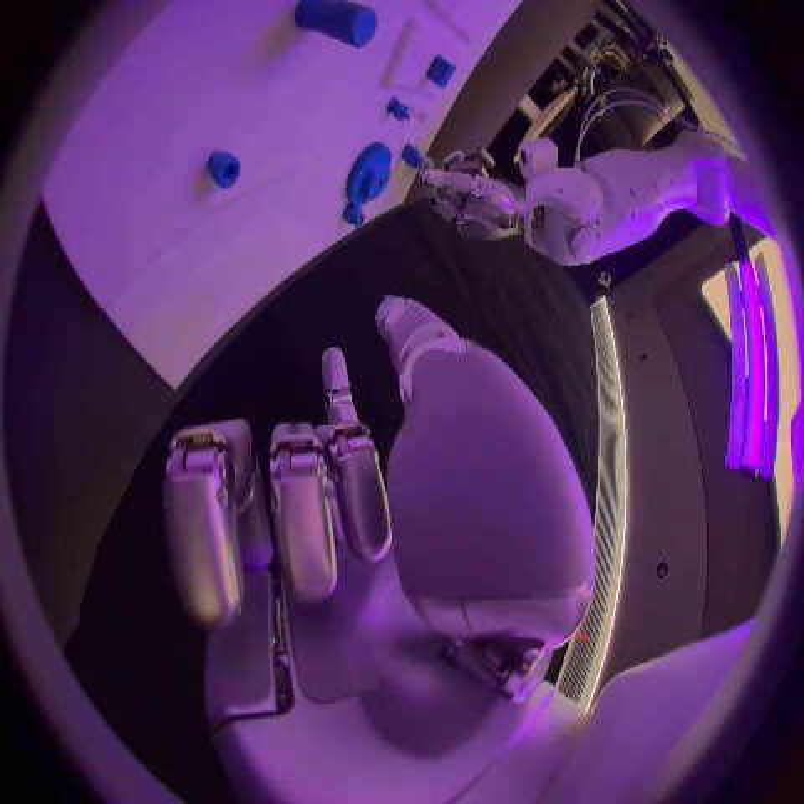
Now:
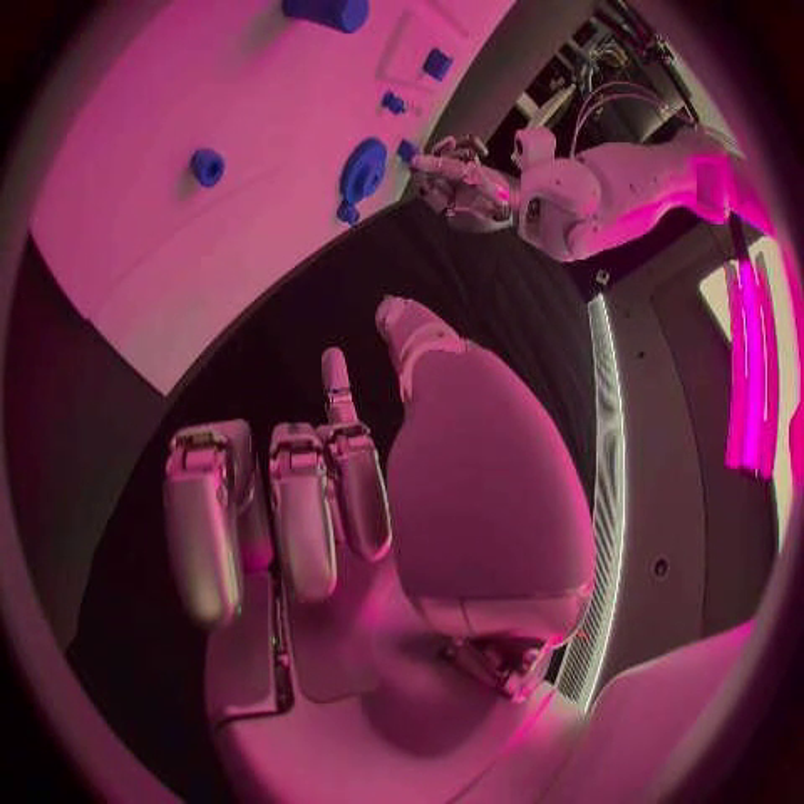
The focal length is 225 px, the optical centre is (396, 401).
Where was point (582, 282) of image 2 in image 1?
[584, 285]
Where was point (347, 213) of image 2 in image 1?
[353, 215]
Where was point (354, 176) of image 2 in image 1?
[359, 180]
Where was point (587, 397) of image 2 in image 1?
[589, 399]
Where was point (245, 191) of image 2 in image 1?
[258, 192]
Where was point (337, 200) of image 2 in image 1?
[343, 202]
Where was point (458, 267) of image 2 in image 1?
[460, 269]
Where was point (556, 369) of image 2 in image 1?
[558, 371]
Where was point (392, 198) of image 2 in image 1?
[396, 201]
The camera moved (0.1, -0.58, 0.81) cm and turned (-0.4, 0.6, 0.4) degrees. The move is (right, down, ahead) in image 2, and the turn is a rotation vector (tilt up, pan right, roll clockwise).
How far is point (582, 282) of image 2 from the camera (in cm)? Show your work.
Match in image 1: (584, 285)
Lens distortion: too large to triangulate
Estimated depth ≈ 184.7 cm
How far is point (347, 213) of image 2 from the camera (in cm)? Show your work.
Match in image 1: (353, 215)
Lens distortion: too large to triangulate
Estimated depth ≈ 21.0 cm
